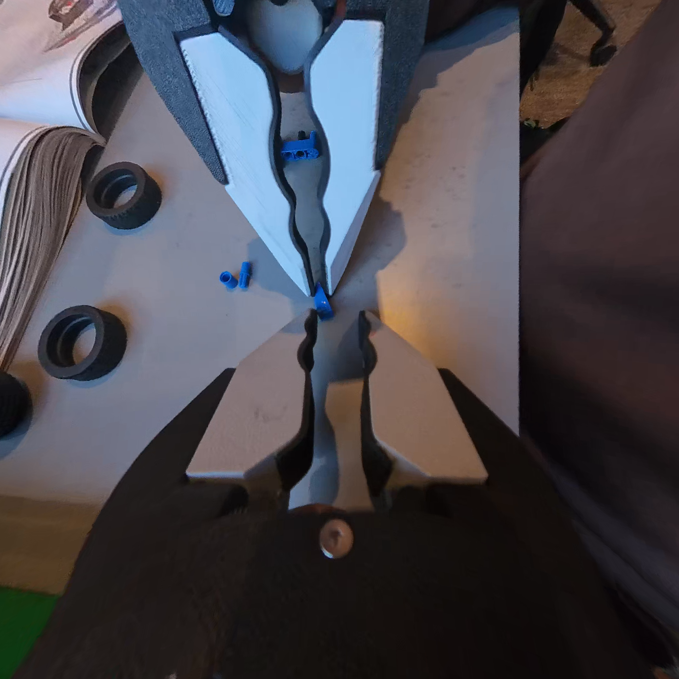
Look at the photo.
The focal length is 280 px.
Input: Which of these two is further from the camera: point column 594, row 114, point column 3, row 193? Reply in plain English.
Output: Point column 3, row 193 is further.
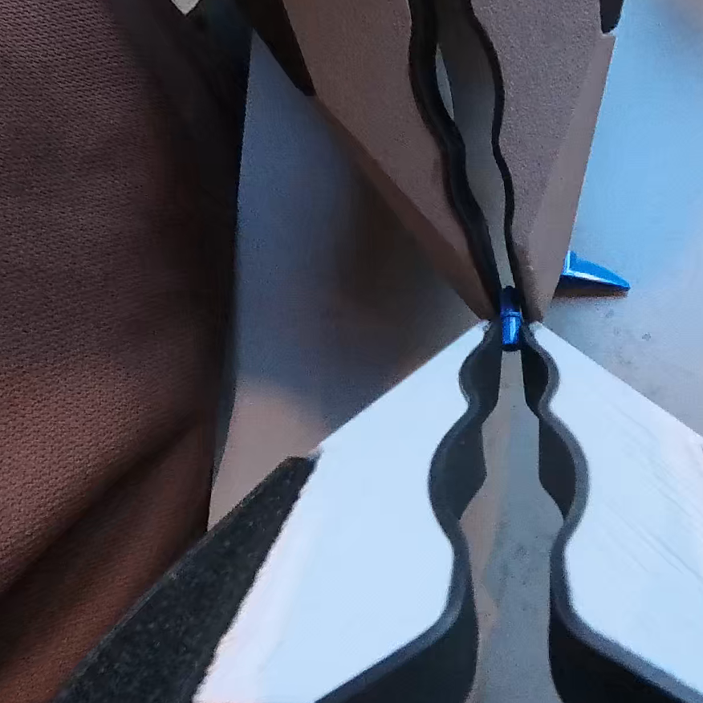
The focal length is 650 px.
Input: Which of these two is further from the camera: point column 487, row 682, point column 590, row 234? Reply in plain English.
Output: Point column 590, row 234 is further.
